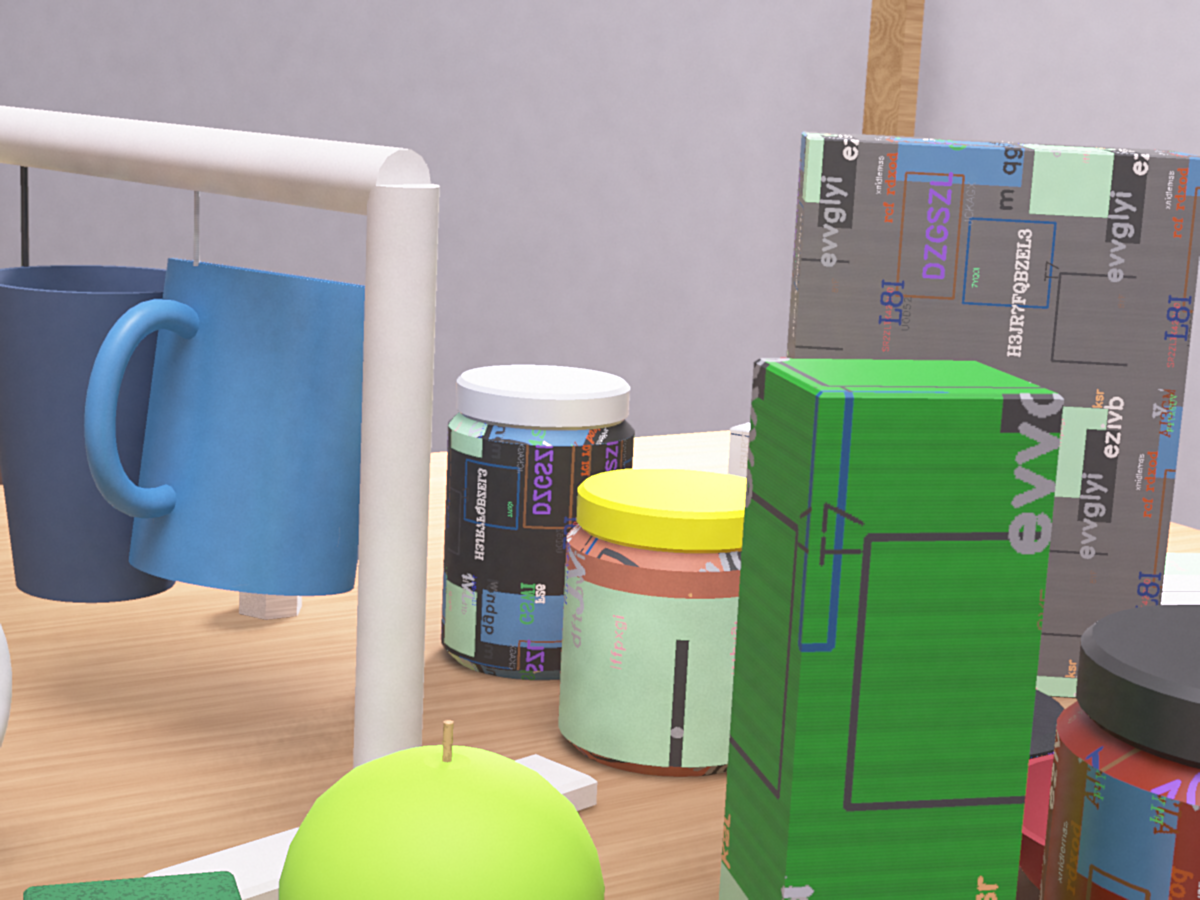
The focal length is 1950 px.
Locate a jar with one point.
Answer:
(521,507)

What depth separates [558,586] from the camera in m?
0.780

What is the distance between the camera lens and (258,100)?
4.278 metres

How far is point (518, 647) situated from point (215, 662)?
0.409 ft

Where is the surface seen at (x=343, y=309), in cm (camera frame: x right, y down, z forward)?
(-8.6, -4.7, 65.2)

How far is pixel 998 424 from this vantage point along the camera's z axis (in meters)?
0.328

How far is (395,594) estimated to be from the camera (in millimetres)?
586

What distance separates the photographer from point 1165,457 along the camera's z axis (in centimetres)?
78.1

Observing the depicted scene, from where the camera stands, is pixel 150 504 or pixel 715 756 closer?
pixel 150 504

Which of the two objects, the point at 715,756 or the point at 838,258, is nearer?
the point at 715,756

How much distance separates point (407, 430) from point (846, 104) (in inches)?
120.83

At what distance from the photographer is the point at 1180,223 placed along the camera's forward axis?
763mm

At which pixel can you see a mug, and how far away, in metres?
(240, 430), 0.645 metres

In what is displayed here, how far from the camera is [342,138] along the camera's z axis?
416.9 centimetres

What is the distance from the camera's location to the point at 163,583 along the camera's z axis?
713 mm

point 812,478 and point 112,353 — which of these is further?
point 112,353

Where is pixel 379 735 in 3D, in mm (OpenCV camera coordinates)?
(-67, 87, 594)

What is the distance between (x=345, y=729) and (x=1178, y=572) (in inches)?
15.89

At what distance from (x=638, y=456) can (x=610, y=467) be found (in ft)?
1.520
